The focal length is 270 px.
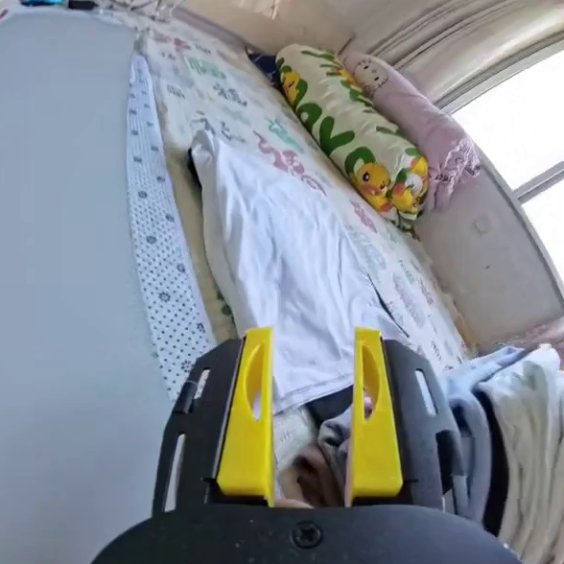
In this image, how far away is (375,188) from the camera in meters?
1.063

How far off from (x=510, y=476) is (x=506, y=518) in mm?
48

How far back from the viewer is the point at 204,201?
0.379 metres

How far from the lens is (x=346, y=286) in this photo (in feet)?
1.720

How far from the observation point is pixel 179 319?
26.6cm

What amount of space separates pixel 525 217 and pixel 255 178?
1.640 metres

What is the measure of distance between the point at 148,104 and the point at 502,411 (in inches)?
27.90

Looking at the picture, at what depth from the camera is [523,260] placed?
3.807ft

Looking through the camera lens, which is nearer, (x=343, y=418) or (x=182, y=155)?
(x=343, y=418)

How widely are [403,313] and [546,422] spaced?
0.561 meters

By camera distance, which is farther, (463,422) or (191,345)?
(191,345)

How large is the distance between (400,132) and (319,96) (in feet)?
1.347

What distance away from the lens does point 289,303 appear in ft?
1.223

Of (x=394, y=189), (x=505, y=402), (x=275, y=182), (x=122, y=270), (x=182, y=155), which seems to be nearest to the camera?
(x=505, y=402)

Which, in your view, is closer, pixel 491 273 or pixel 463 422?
pixel 463 422

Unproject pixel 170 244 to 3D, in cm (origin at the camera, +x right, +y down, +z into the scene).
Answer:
(-13.4, -4.8, 31.1)

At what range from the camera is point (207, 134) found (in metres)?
0.440

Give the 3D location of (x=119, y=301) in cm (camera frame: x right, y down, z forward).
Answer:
(-15.1, 1.4, 22.7)

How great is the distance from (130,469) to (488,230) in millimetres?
1800

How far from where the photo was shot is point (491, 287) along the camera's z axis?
4.180 ft

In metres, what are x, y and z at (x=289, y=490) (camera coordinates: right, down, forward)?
(0.002, 0.214, 0.226)

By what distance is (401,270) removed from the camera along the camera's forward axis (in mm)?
909

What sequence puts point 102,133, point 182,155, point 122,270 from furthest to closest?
1. point 182,155
2. point 102,133
3. point 122,270
